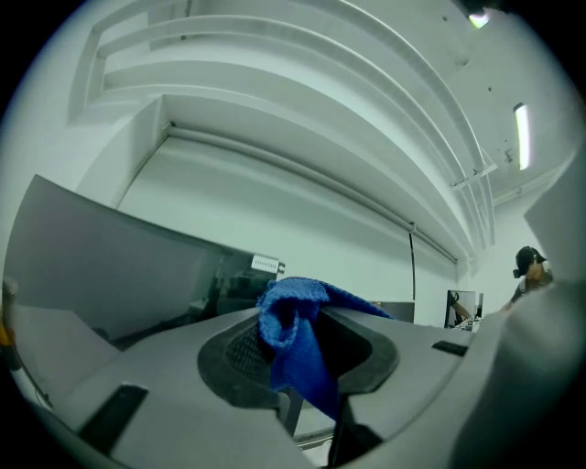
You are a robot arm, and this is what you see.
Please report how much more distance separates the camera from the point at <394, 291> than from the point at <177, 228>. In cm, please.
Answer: 27.8 cm
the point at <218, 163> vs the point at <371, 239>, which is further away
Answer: the point at <371, 239>
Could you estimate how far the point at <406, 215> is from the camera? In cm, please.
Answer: 87.3 cm
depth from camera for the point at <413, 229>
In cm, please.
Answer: 91.5 cm
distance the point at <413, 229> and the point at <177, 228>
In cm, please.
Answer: 147.8 cm
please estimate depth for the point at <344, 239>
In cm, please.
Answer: 66.3 cm
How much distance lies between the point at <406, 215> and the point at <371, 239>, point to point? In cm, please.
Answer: 45.7 cm
